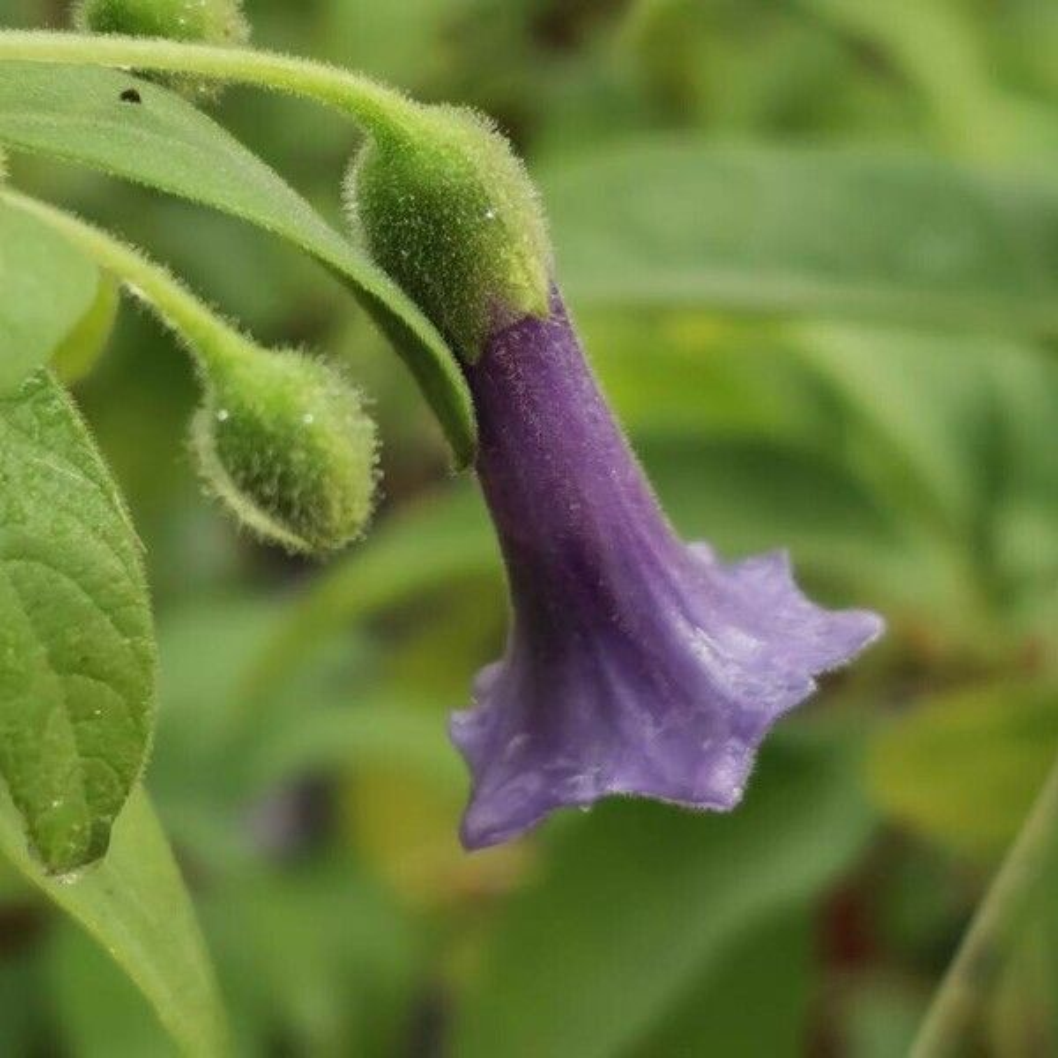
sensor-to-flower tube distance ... 19.1 cm.
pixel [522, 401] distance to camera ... 18.6 cm.
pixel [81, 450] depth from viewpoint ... 16.3 cm.
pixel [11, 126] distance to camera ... 16.5 cm.
